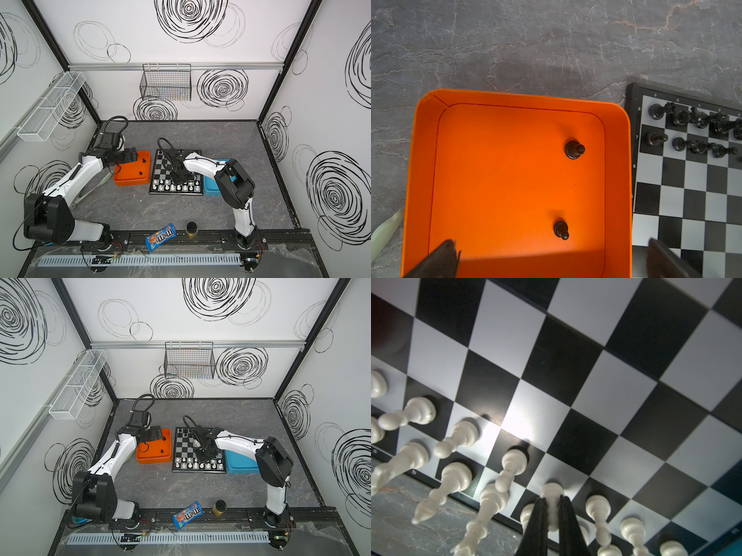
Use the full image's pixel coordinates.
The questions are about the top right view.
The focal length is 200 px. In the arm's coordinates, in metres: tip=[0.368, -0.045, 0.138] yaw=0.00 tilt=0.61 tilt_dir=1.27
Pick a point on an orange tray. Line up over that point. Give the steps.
Orange tray: at (421, 199)
Spot straight below the gripper: (526, 197)
Error right in the picture ≈ -0.091 m
Error up in the picture ≈ 0.008 m
Picture right, in the arm's axes = (cos(yaw), sin(yaw)) = (cos(0.00), sin(0.00)) = (1.000, 0.000)
Picture up, in the arm's axes = (-sin(yaw), cos(yaw)) = (0.000, 1.000)
Move = error right × picture right + error up × picture up = -0.091 × (1.000, 0.000) + 0.008 × (0.000, 1.000) = (-0.091, 0.008) m
Target = tip + move = (0.368, -0.045) + (-0.091, 0.008) = (0.277, -0.037) m
Distance to move = √((-0.091)² + 0.008²) = 0.091 m
Lined up before the move (within 0.02 m)? 0.091 ≥ 0.02, so no
